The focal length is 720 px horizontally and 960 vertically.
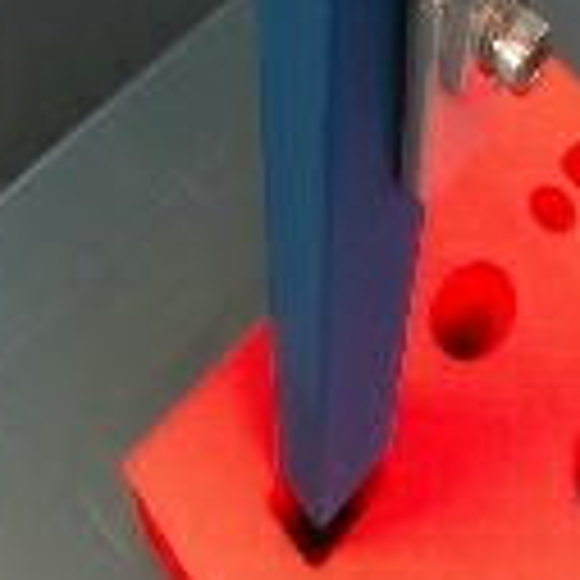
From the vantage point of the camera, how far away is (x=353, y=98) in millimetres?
120

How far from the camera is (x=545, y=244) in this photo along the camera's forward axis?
0.901 ft

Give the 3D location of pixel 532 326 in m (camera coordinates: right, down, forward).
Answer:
(0.090, 0.010, 0.260)

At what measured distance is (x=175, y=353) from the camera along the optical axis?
1.005ft

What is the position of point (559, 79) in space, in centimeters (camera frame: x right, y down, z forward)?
(12.2, -7.2, 31.0)

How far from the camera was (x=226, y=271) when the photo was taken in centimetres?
32.3

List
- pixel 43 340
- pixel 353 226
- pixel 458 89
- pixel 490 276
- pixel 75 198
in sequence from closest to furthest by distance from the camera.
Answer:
pixel 458 89 → pixel 353 226 → pixel 490 276 → pixel 43 340 → pixel 75 198

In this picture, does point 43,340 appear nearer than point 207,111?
Yes

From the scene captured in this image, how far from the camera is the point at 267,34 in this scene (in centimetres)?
12.4

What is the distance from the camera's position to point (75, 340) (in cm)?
30.8

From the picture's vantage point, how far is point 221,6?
0.39m

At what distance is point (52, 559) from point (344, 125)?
0.20 m

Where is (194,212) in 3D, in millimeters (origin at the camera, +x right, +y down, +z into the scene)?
(-44, -27, 336)

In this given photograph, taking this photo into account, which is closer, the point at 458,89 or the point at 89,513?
the point at 458,89

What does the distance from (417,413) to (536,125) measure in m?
0.12

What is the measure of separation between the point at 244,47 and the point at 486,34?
0.28 metres

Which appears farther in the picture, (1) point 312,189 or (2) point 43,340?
(2) point 43,340

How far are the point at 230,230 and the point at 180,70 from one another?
3.16 inches

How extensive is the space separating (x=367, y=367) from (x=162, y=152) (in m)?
0.20

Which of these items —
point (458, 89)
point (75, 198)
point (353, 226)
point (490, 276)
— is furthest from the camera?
point (75, 198)

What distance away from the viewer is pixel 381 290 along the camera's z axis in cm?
16.2

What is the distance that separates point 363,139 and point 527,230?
0.17 metres

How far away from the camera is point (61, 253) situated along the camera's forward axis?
0.33 metres
